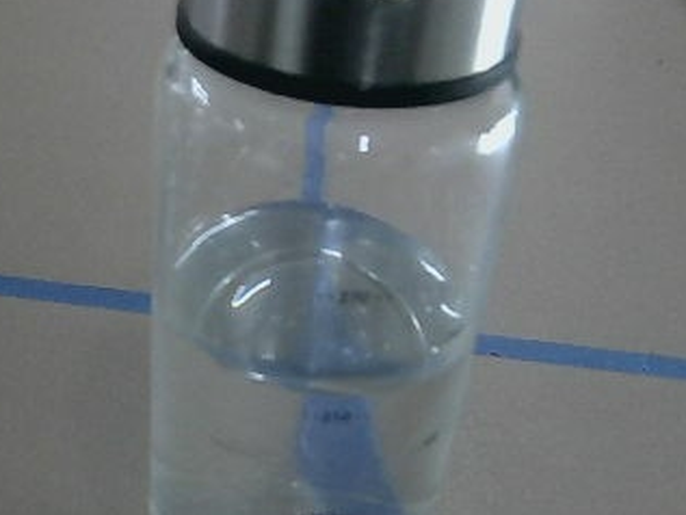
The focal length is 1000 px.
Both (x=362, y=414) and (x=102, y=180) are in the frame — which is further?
(x=102, y=180)

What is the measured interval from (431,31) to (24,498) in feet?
0.595

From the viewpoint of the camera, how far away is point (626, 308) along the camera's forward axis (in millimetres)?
361

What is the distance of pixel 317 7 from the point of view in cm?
13.1

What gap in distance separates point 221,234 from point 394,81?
0.036 meters

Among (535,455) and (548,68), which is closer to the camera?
(535,455)

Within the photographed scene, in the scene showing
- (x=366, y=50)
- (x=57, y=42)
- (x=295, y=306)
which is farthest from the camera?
(x=57, y=42)

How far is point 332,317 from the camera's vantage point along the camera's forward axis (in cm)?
15.5

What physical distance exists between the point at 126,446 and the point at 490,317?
134 mm

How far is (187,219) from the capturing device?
156 mm

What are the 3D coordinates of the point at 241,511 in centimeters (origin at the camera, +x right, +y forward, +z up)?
(-1.8, 17.9, -4.5)

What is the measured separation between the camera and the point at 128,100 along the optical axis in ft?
1.433

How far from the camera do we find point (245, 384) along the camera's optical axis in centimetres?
16.2

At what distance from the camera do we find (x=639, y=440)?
1.014 ft

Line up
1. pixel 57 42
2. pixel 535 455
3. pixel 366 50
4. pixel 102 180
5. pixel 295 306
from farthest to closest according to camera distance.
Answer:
pixel 57 42, pixel 102 180, pixel 535 455, pixel 295 306, pixel 366 50

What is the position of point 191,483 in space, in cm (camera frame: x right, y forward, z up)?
(-2.8, 18.2, -4.1)

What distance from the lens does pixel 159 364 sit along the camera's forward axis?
0.582 feet

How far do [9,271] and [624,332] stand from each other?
20.9 centimetres

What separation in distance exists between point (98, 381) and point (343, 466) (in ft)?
0.471

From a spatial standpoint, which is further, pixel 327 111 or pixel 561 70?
pixel 561 70

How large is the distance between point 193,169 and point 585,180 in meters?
0.306

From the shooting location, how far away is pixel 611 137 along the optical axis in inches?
18.24

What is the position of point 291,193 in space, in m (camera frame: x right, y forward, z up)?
(-0.008, 0.145, 0.009)
